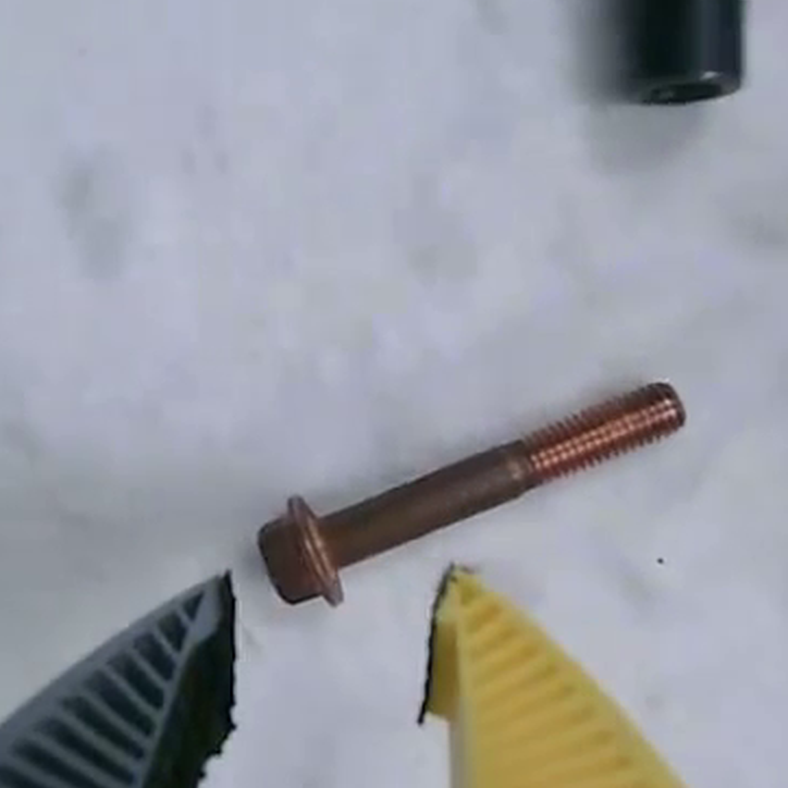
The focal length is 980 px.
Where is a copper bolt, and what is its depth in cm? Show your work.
Pixel: (469, 493)
Endpoints: (266, 566), (651, 442)
Size in the image = √((651 − 266)² + (566 − 442)²) = 404 px
Actual size ≈ 6.9 cm
Distance = focal length × actual size ÷ size in the image = 980 × 6.9 ÷ 404 = 16.7 cm
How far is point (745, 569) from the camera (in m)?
0.169
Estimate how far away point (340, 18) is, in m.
0.166
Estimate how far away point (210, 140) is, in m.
0.172
